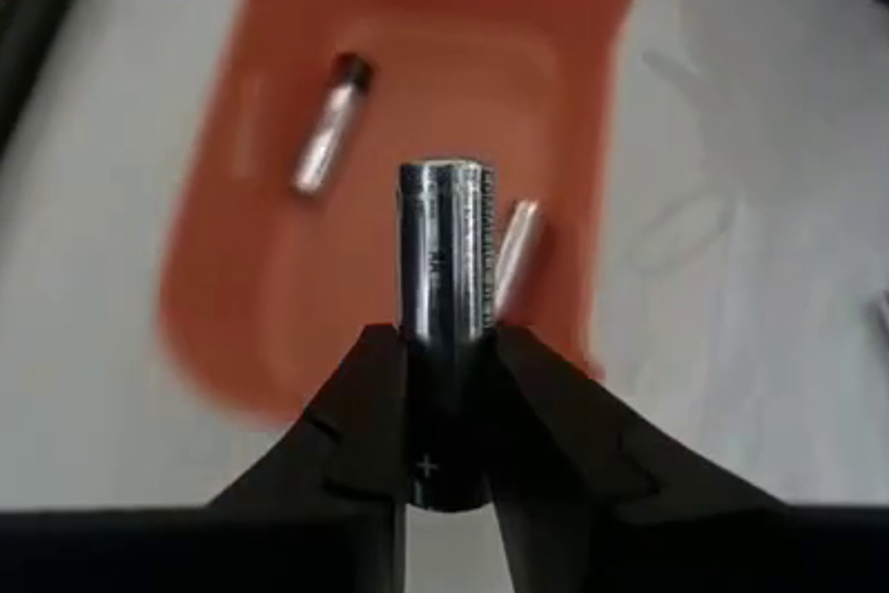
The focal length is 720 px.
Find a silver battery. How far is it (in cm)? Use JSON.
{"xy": [353, 74], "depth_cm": 23.6}
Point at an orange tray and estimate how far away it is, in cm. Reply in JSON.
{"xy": [480, 23], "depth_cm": 24.6}
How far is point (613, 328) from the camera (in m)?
0.219
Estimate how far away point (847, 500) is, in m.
0.201
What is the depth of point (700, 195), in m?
0.230
